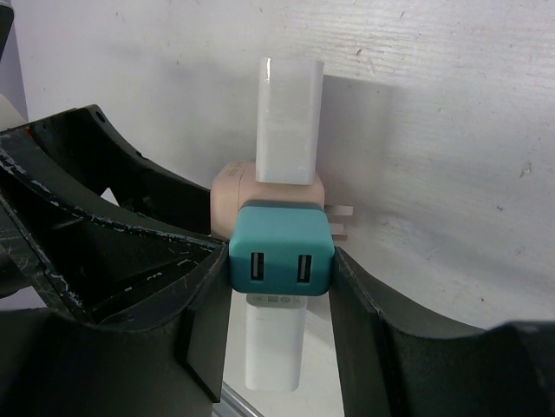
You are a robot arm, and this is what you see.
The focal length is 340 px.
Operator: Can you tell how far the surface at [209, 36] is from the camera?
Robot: The estimated depth of the surface at [209, 36] from the camera is 24.9 cm.
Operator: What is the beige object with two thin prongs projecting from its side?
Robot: It appears to be an electrical plug.
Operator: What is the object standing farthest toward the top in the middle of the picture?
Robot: A white rectangular block
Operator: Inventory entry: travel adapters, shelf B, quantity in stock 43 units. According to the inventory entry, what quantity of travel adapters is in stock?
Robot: 43 units
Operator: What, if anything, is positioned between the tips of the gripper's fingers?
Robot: A teal plug with two slots
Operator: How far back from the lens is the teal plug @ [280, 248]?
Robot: The camera sees the teal plug @ [280, 248] at a depth of 12.7 cm.
